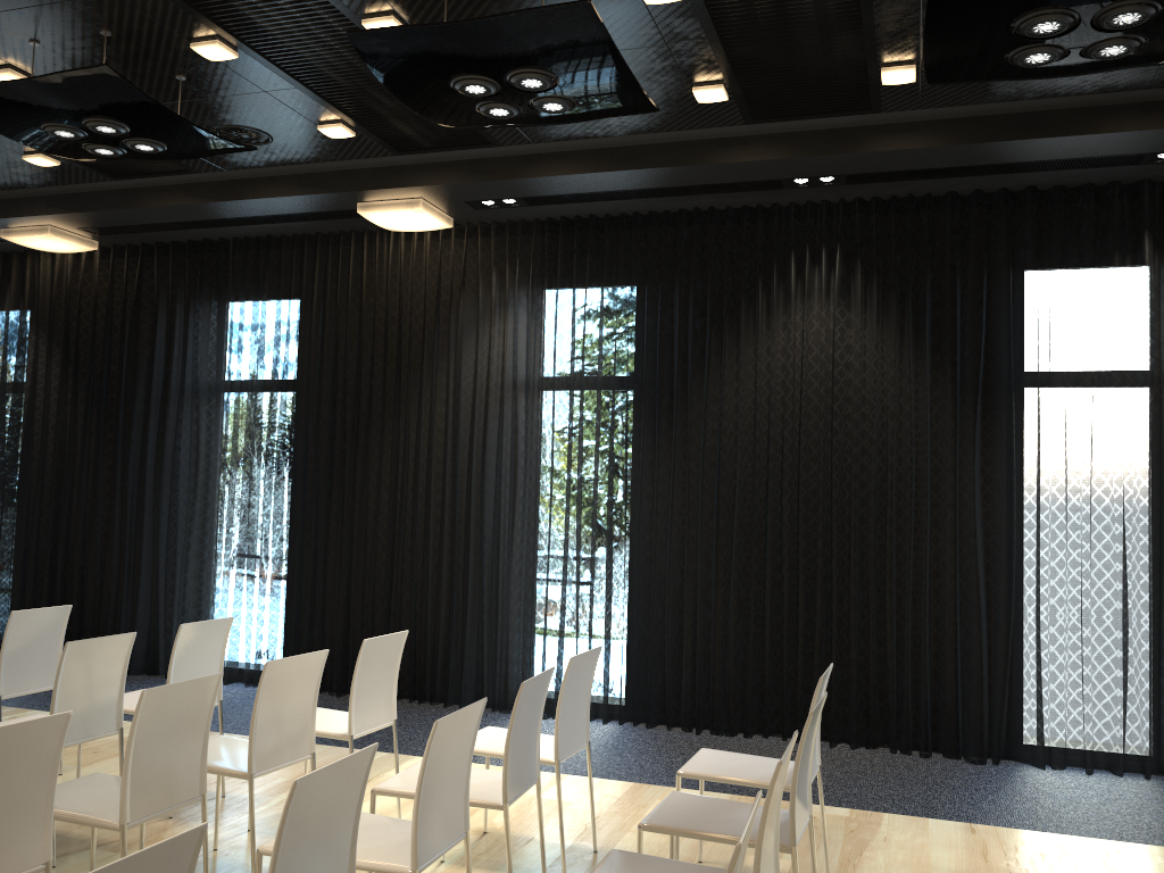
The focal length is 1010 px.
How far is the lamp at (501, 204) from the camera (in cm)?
693.7
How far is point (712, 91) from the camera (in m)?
5.27
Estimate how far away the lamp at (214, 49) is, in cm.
495.5
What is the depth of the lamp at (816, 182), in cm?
626.9
